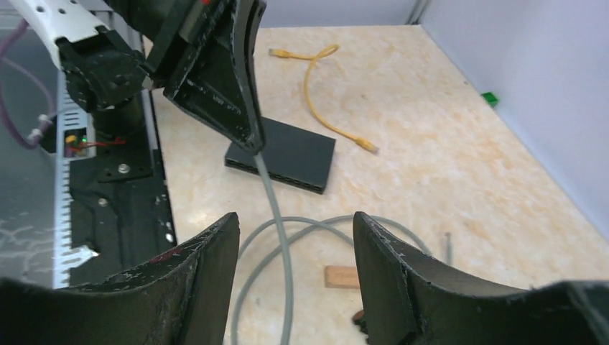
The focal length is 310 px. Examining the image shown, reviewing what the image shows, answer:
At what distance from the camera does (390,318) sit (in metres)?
0.087

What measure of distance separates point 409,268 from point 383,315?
24mm

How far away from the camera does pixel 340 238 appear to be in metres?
0.454

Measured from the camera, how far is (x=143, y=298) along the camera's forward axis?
5.6cm

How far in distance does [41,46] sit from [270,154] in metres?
0.444

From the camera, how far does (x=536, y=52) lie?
0.637 meters

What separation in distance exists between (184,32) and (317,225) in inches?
12.36

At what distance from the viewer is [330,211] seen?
1.557 feet

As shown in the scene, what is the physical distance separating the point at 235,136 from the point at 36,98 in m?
0.418

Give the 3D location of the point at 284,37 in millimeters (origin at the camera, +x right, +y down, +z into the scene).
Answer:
(-45, -309, 695)

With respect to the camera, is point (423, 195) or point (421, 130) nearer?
point (423, 195)

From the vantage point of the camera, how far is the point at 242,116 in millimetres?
252

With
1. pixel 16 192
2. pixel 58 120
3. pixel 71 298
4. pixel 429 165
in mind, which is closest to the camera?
pixel 71 298

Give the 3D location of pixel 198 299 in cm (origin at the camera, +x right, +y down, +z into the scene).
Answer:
(-3.0, 3.5, 8.6)

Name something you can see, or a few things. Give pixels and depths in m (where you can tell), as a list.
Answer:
- flat black box (284, 152): 0.487 m
- grey cable (275, 208)

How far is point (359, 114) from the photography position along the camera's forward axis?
606 millimetres

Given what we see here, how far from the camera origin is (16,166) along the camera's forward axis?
1.331ft

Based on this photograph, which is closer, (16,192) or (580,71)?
(16,192)
